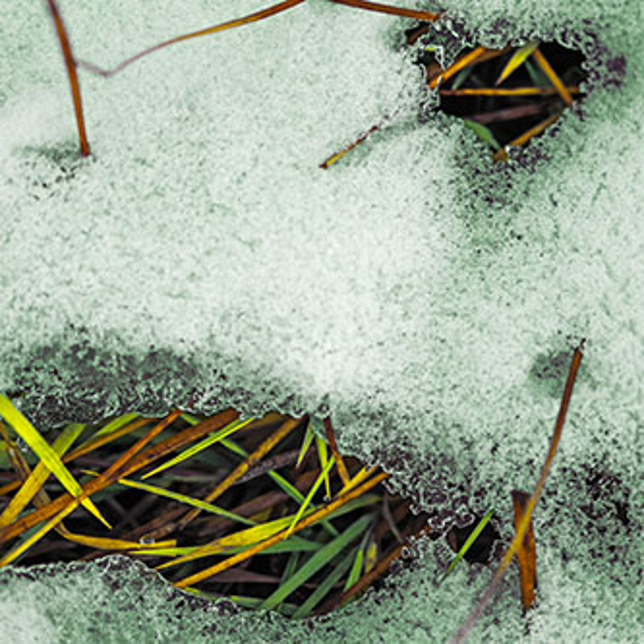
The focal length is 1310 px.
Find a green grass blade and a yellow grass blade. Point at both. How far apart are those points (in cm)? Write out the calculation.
Green grass blade: pixel (182, 499), depth ~ 37.6 cm
Yellow grass blade: pixel (281, 536), depth ~ 37.7 cm
Offset in the image plane ~ 3.0 cm
Depth offset = 37.7 - 37.6 = 0.1 cm
Straight-line distance = sqrt(offset in the image plane**2 + depth offset**2) = sqrt(3.0**2 + 0.1**2) = 3.0 cm
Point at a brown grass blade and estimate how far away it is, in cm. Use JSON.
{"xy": [530, 503], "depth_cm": 35.3}
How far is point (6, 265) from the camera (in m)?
0.354
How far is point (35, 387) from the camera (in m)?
0.357
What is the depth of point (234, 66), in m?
0.364
